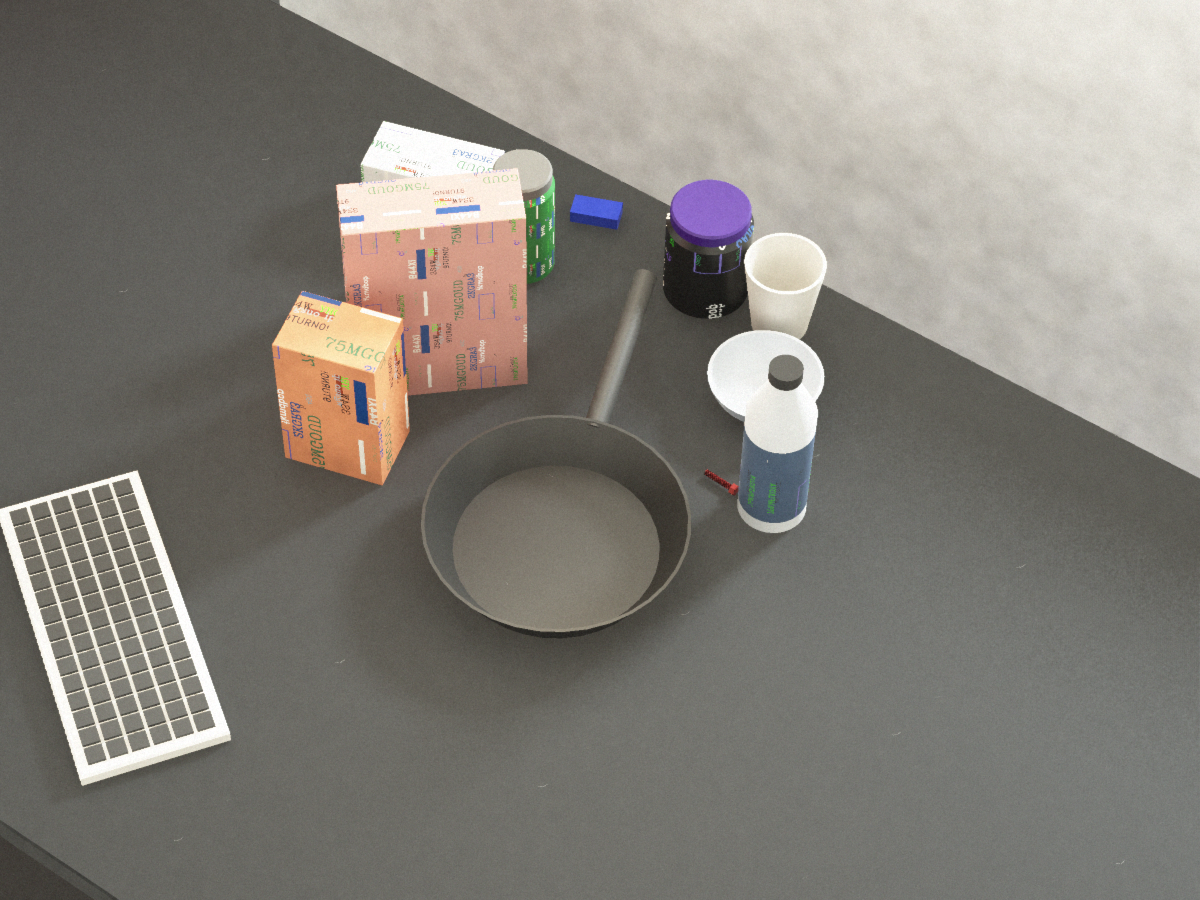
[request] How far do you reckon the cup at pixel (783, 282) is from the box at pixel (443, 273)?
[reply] distance from the cup at pixel (783, 282) to the box at pixel (443, 273) is roughly 0.37 metres
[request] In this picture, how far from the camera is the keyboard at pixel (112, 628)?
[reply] The image puts the keyboard at pixel (112, 628) at a depth of 2.42 metres.
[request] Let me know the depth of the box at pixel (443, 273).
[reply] The box at pixel (443, 273) sits 2.48 metres from the camera.
